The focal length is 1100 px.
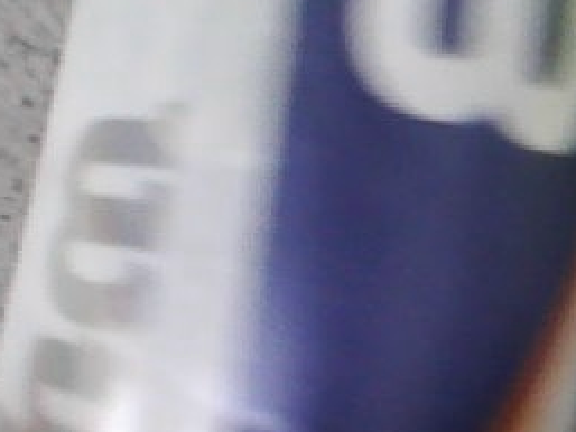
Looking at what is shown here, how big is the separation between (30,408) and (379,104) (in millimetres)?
48

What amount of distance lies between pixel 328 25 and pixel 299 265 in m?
0.024

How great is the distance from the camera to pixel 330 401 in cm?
10.3

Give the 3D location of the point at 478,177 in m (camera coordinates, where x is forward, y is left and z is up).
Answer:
(0.107, -0.019, 0.004)

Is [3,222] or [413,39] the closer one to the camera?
[413,39]

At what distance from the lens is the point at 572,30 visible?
11.6cm

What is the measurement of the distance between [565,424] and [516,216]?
0.022 metres

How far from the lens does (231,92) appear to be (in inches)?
4.34

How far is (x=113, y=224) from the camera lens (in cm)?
11.3

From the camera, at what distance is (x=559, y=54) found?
0.114 m

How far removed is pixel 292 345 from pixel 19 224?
100 millimetres

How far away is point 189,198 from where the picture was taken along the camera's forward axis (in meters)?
0.110

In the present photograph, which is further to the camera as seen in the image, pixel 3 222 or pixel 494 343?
pixel 3 222

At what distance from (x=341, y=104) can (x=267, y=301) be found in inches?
0.81

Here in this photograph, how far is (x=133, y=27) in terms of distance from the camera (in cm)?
11.8

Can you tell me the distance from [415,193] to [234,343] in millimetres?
23

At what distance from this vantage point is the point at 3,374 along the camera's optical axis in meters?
0.123

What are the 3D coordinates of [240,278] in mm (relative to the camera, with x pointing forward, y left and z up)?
(106, 5, -6)

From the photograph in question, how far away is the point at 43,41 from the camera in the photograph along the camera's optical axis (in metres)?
0.197

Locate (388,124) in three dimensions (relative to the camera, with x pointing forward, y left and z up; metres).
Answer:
(0.107, -0.010, 0.009)
